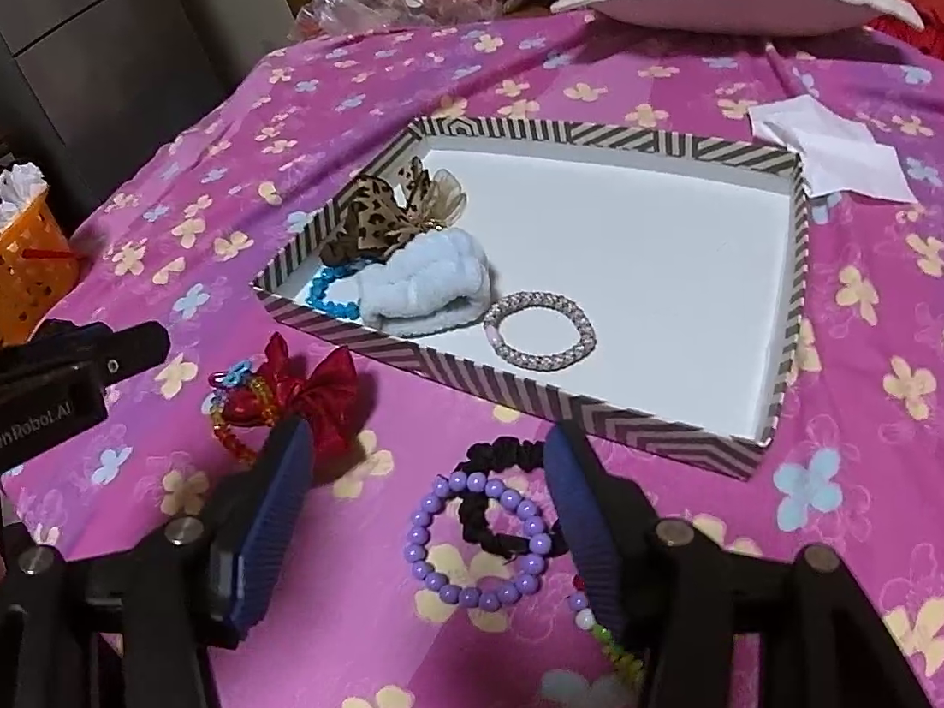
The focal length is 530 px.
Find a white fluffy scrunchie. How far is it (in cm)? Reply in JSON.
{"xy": [435, 285], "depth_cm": 30.1}
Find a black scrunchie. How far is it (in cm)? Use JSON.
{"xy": [496, 455], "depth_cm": 23.7}
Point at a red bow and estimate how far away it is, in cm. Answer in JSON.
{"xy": [273, 394], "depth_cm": 30.4}
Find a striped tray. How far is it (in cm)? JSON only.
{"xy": [729, 455], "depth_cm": 18.6}
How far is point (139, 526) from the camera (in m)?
0.276
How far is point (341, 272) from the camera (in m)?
0.383
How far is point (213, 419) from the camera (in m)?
0.315
